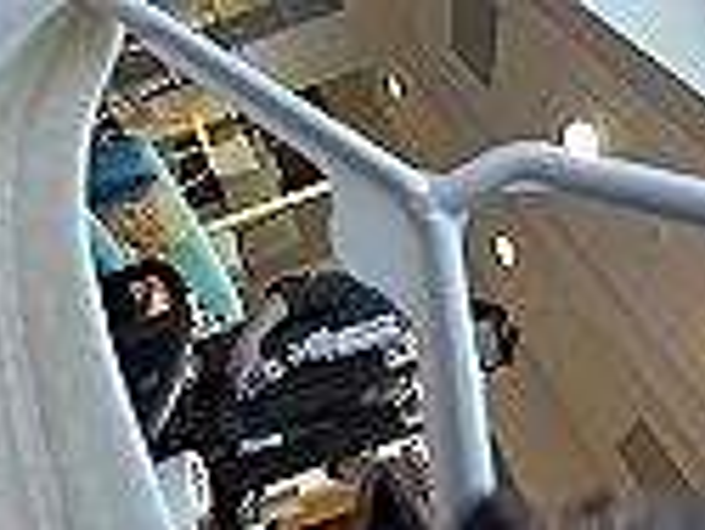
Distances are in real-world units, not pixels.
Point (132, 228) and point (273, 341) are 0.90m apart.
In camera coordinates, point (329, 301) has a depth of 1.27m.
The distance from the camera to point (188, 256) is 2.06m.
